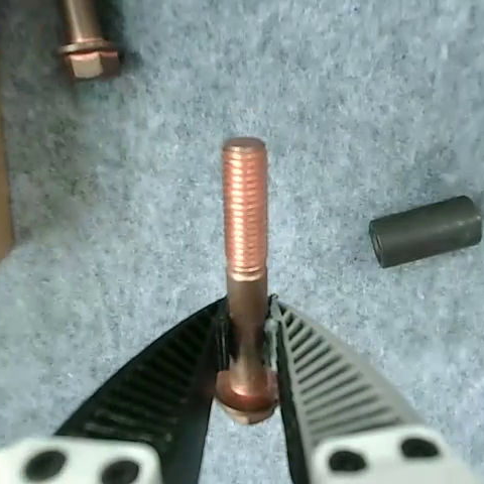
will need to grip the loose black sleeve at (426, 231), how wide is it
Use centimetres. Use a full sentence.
The width across the loose black sleeve at (426, 231) works out to 1.7 centimetres.
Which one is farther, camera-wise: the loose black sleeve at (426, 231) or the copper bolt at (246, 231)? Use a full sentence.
Comparing the loose black sleeve at (426, 231) with the copper bolt at (246, 231), the object at greater depth is the loose black sleeve.
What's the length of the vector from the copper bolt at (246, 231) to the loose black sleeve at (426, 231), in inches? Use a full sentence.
distance from the copper bolt at (246, 231) to the loose black sleeve at (426, 231) is roughly 3.0 inches
